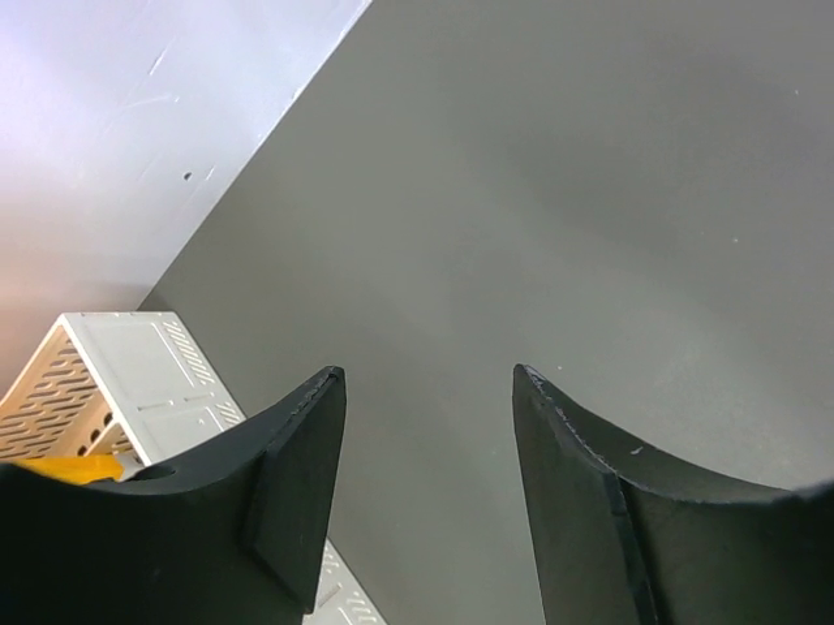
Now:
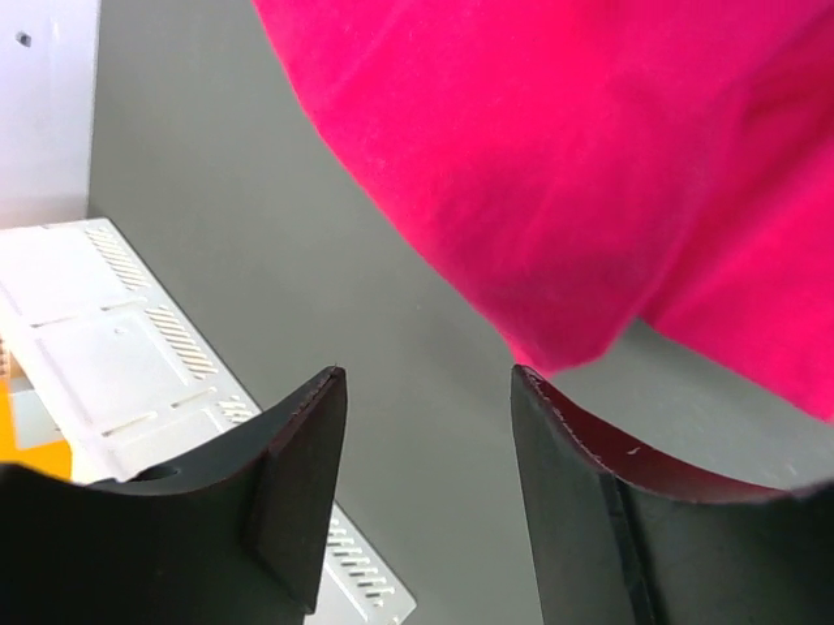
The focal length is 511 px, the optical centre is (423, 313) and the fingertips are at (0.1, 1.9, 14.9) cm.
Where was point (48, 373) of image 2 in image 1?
[157, 454]
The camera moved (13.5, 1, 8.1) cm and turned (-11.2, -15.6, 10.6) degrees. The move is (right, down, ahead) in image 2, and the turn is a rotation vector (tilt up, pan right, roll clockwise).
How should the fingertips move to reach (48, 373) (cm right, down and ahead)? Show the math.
Match in image 1: (157, 454)
Lens distortion: small
Corrected for the turn = (157, 454) rotated by (11.2, 15.6, -10.6) degrees = (339, 372)
Shift in x = 339 − 48 = 291 px
Pixels from centre = 339 − 423 = -84 px
Depth = (focal length × move right − pixels from centre × move ahead) / shift = (511 × 13.5 − (-84) × 8.1) / 291 = (6898.5 − (-680.4)) / 291 = 7578.9 / 291 = 26.0 cm
Right of the camera ≈ -19.4 cm
Down from the camera ≈ 3.1 cm
Offset = (right, down, depth) − fingertips = (-19.4, 3.1, 26.0) − (0.1, 1.9, 14.9) = (-19.5, 1.2, 11.1) cm
Would closing now pinch that exact spot? no
